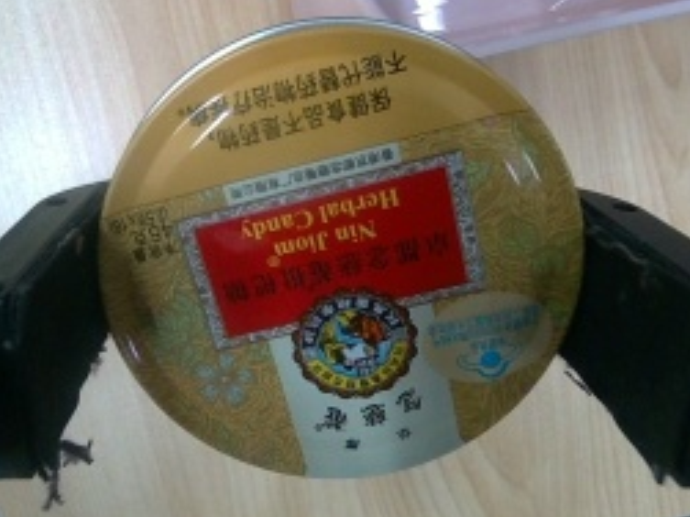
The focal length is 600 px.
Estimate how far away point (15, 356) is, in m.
0.066
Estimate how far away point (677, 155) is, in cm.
27.7
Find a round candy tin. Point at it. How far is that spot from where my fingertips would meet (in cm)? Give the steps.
Where the fingertips would meet: at (315, 229), depth ≈ 11.2 cm
Round candy tin: at (339, 254), depth ≈ 8.1 cm
Ahead = object depth − fingertip depth = 8.1 − 11.2 = -3.1 cm
Right of the fingertips ≈ 0.1 cm
Down from the fingertips ≈ 0.2 cm
Straight-line distance = √(ahead² + right² + down²) = √((-3.1)² + 0.1² + 0.2²) = 3.1 cm
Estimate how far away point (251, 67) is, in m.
0.076
